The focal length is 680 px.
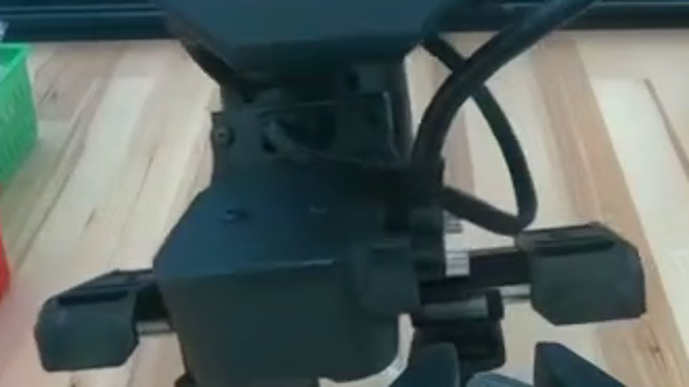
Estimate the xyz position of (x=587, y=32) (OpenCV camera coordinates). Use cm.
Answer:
(18.9, -12.5, 51.8)

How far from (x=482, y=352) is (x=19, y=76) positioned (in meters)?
0.354

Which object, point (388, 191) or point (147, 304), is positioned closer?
point (388, 191)

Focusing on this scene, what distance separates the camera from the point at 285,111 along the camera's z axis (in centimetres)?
18.5

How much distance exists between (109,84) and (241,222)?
15.55 inches

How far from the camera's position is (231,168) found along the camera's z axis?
18.3 centimetres

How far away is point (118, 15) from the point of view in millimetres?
565

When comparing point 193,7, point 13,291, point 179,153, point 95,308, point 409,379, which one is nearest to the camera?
point 409,379

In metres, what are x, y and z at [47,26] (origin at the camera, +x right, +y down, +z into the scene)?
(-0.227, -0.128, 0.576)

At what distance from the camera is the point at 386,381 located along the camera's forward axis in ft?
0.975

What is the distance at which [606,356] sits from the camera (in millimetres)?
292

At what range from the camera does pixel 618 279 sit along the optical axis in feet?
0.571

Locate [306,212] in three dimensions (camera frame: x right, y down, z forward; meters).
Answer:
(-0.008, 0.005, 0.155)

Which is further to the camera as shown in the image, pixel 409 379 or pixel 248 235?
pixel 248 235

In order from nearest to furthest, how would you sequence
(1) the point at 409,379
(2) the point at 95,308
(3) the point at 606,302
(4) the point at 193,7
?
(1) the point at 409,379
(4) the point at 193,7
(3) the point at 606,302
(2) the point at 95,308

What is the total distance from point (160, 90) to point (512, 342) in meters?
0.317

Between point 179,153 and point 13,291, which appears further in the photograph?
point 179,153

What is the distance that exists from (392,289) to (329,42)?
5.0 centimetres

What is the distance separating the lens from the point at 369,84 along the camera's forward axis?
0.187m

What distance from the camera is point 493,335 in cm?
19.2

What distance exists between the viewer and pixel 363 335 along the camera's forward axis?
0.141 m

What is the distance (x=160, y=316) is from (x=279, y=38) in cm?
12.4

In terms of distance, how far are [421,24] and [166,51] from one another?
0.458 meters
